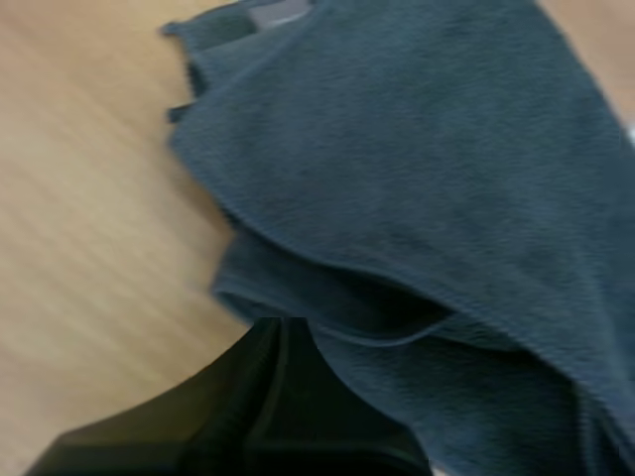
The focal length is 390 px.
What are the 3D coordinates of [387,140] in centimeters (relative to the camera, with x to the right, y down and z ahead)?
(2.5, -3.8, 15.5)

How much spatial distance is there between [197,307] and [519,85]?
0.163 m

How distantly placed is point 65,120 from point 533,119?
192 millimetres

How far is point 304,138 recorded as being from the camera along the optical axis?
0.145m

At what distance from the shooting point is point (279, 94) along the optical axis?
0.146 m

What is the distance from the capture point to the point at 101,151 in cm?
14.6

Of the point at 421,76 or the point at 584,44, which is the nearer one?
the point at 421,76

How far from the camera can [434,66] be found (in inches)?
6.32

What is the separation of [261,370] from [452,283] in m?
0.082

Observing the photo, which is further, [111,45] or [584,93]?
[584,93]

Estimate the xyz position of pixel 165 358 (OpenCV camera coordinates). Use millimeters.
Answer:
(-57, 44, 137)

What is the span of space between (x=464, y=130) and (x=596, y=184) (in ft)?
0.231

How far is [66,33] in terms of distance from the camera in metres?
0.151

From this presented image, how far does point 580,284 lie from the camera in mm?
150

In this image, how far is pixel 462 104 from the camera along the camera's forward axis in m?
0.162

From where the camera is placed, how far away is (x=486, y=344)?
0.159 meters

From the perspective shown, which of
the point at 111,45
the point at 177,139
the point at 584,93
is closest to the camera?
the point at 177,139

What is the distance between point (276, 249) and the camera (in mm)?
144

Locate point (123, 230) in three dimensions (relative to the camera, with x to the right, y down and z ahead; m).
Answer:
(-0.074, -0.002, 0.142)

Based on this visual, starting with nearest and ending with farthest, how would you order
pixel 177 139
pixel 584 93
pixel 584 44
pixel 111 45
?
pixel 177 139 < pixel 111 45 < pixel 584 93 < pixel 584 44

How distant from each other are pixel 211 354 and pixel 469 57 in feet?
0.524

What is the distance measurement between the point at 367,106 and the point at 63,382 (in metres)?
0.148

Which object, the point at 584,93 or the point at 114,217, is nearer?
the point at 114,217
